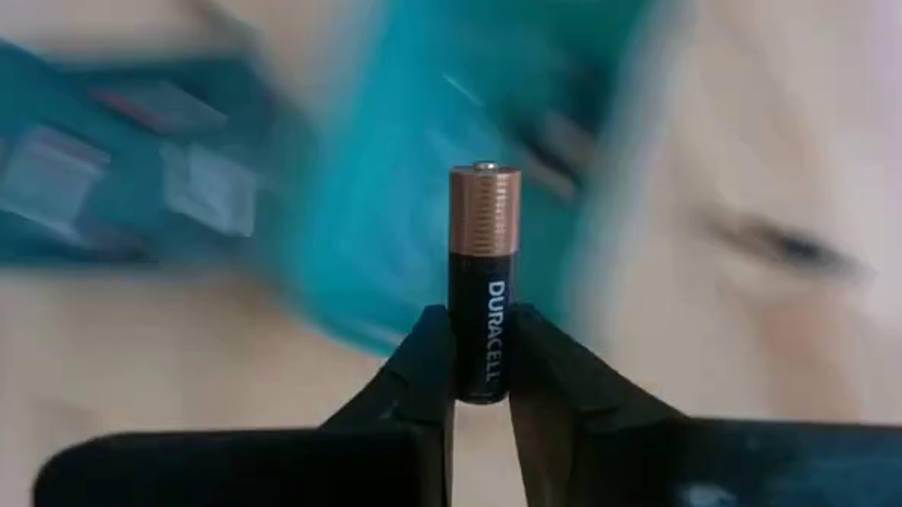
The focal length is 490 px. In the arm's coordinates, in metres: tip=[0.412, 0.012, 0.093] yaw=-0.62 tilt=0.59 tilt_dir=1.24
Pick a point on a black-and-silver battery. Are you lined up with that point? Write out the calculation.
Black-and-silver battery: pixel (487, 183)
Where the gripper would land: (480, 329)
Offset right in the picture ~ 0.004 m
Offset up in the picture ~ 0.025 m
Picture right, in the arm's axes = (cos(yaw), sin(yaw)) = (cos(-0.62), sin(-0.62)) = (0.814, -0.581)
Picture up, in the arm's axes = (-sin(yaw), cos(yaw)) = (0.581, 0.814)
Move = offset right * picture right + offset up * picture up = 0.004 * (0.814, -0.581) + 0.025 * (0.581, 0.814) = (0.018, 0.018) m
Goal = tip + move = (0.412, 0.012) + (0.018, 0.018) = (0.430, 0.030) m
Distance to move = sqrt(0.018**2 + 0.018**2) = 0.025 m
Lined up (within 0.02 m)? 0.025 >= 0.02, so no
